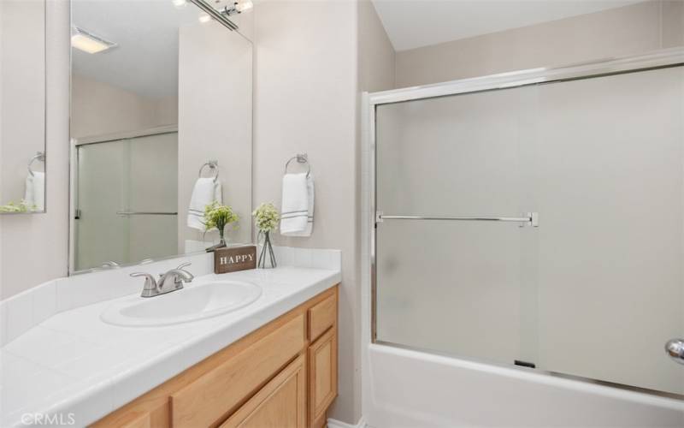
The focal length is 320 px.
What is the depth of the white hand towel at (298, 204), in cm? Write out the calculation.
Edge pixels: (300, 172), (296, 236)
Actual span ≈ 33.7 cm
Apparent span = √((300 - 296)² + (236 - 172)²) = 64 px
Distance = focal length · actual span / apparent span = 320 · 33.7 / 64 = 168.5 cm
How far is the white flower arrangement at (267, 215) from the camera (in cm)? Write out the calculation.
Edge pixels: (265, 202), (265, 232)
Actual span ≈ 15.4 cm
Apparent span = 232 - 202 = 30 px
Distance = focal length · actual span / apparent span = 320 · 15.4 / 30 = 164.3 cm
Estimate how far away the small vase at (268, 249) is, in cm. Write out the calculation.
Edge pixels: (265, 231), (265, 268)
Actual span ≈ 19.9 cm
Apparent span = 268 - 231 = 37 px
Distance = focal length · actual span / apparent span = 320 · 19.9 / 37 = 172.1 cm
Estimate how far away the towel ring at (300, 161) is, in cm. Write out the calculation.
Edge pixels: (284, 168), (311, 168)
Actual span ≈ 14.8 cm
Apparent span = 311 - 284 = 27 px
Distance = focal length · actual span / apparent span = 320 · 14.8 / 27 = 175.4 cm
